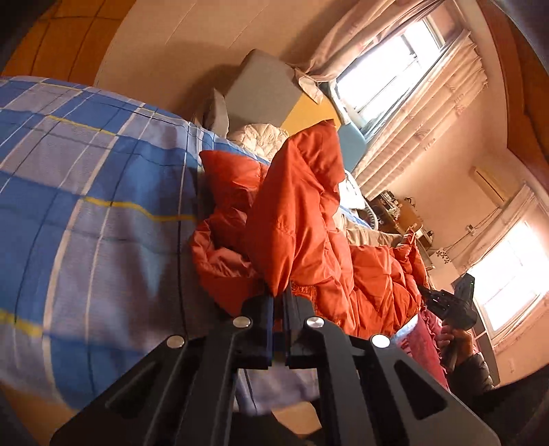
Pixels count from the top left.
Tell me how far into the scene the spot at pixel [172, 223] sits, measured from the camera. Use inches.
I'd say 8.8 in.
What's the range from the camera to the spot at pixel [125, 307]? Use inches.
Looks like 5.2 in.
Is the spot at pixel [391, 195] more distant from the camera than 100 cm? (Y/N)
Y.
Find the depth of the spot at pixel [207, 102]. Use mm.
About 900 mm.
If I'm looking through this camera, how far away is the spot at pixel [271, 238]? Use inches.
Around 4.4 in.
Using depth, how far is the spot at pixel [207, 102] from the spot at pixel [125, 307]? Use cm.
I get 106.5 cm.
